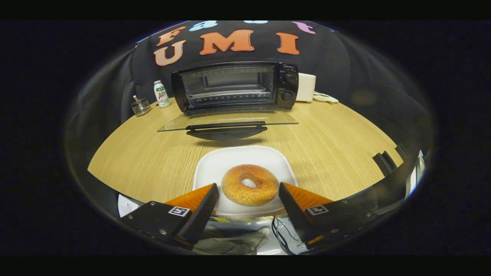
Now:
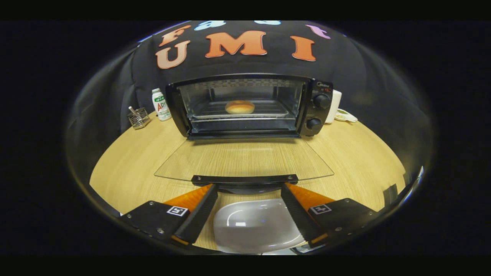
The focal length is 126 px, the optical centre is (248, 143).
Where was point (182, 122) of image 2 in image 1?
[181, 100]
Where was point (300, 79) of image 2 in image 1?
[272, 64]
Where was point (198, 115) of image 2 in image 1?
[195, 94]
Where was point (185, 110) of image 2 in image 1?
[184, 90]
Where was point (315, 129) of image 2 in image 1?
[289, 101]
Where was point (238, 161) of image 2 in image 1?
hidden
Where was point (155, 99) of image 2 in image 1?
[156, 89]
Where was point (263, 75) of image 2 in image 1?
[242, 61]
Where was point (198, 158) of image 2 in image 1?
hidden
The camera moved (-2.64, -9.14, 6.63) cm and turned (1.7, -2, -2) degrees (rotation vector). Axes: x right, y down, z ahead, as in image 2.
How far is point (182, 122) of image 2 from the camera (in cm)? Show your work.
In image 1: (181, 100)
Lens distortion: too large to triangulate
Depth: about 27.7 cm
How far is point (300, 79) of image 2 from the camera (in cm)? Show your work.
In image 1: (272, 64)
Lens distortion: too large to triangulate
Depth: about 20.6 cm
